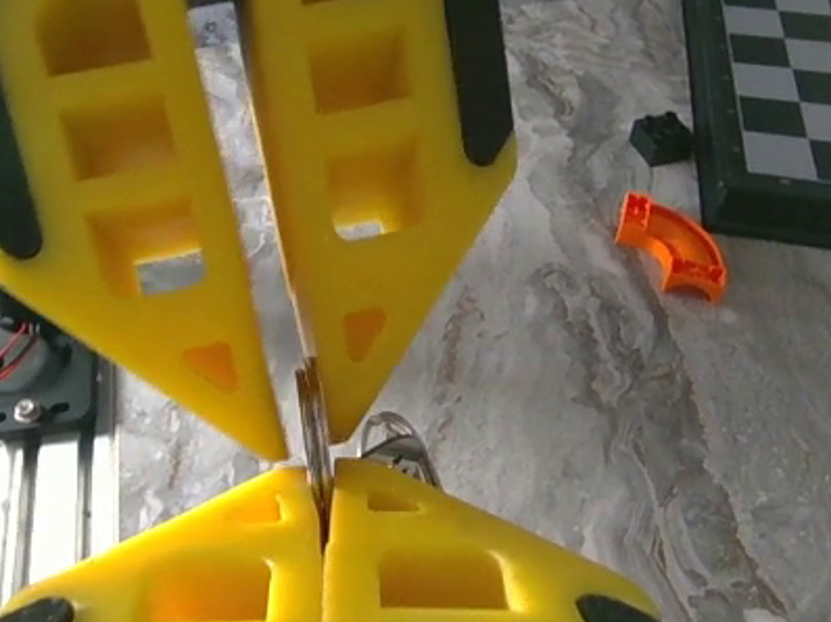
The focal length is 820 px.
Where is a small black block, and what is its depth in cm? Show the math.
Position in the image: (660, 136)
Edge pixels: (634, 144), (689, 133)
Size in pixels = √((689 - 634)² + (144 - 133)²) = 56 px
Actual size ≈ 3.8 cm
Distance from the camera = focal length · actual size / size in pixels = 820 · 3.8 / 56 = 55.6 cm
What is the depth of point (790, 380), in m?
0.452
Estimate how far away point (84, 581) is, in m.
0.067
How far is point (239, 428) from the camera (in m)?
0.090
